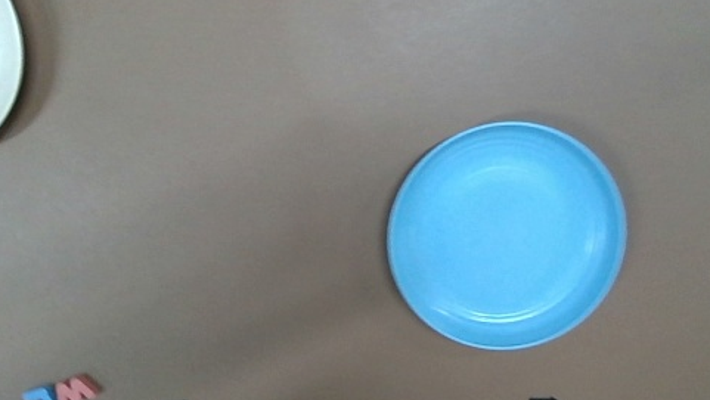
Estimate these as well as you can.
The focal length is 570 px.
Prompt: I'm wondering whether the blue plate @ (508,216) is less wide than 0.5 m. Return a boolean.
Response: True

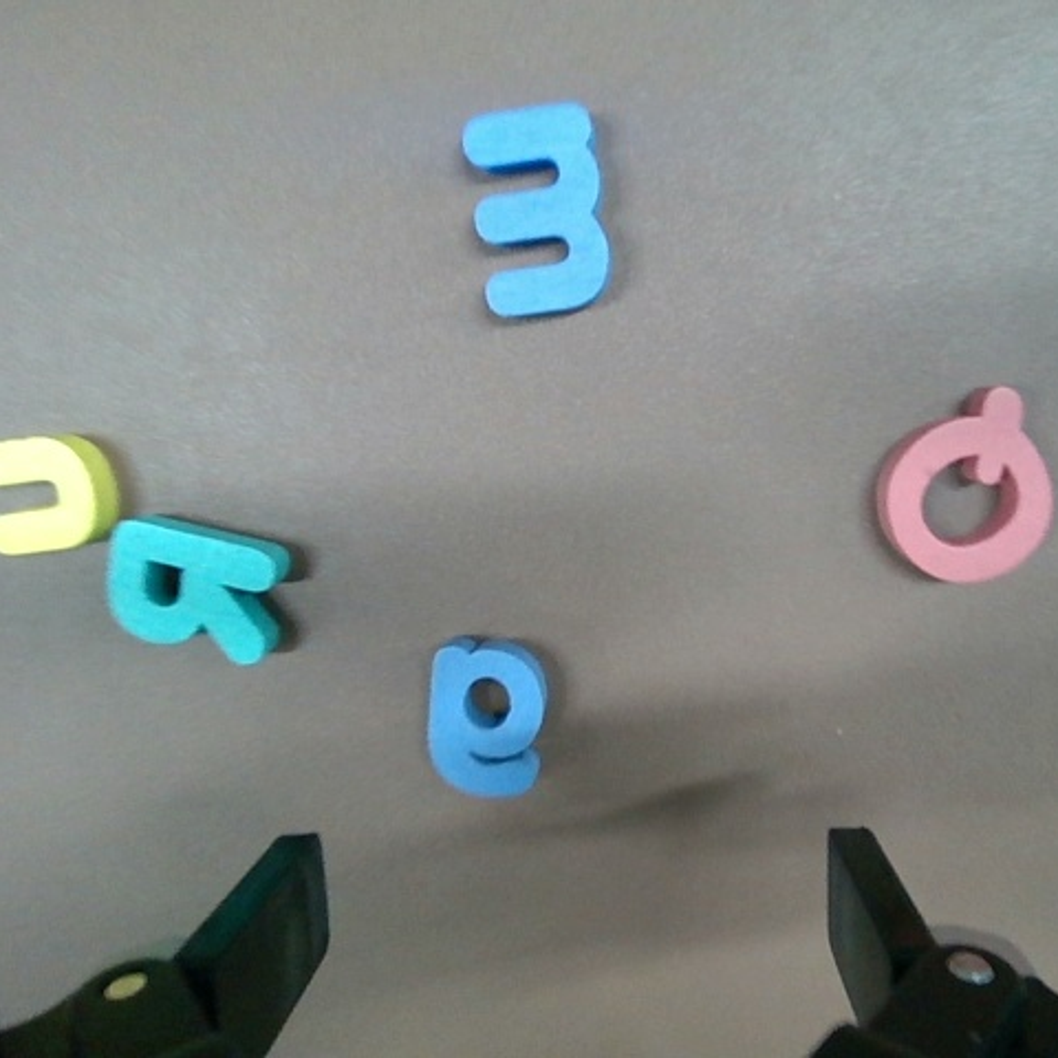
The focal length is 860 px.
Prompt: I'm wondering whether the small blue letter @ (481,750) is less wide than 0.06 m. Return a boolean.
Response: True

